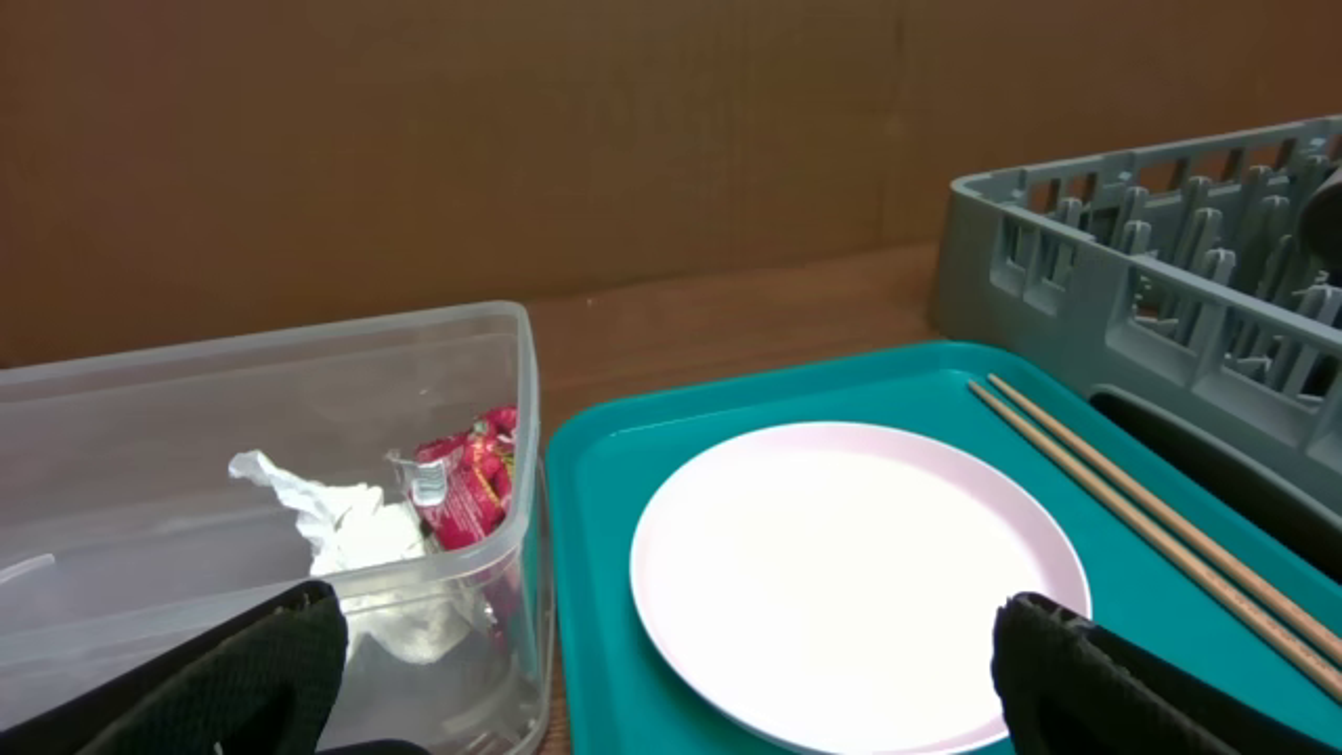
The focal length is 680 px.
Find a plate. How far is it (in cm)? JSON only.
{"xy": [841, 544], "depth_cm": 31.4}
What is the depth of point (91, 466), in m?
0.339
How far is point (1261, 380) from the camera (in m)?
0.305
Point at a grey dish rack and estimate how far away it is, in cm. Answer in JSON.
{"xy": [1129, 271], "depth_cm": 34.6}
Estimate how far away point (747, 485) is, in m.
0.343
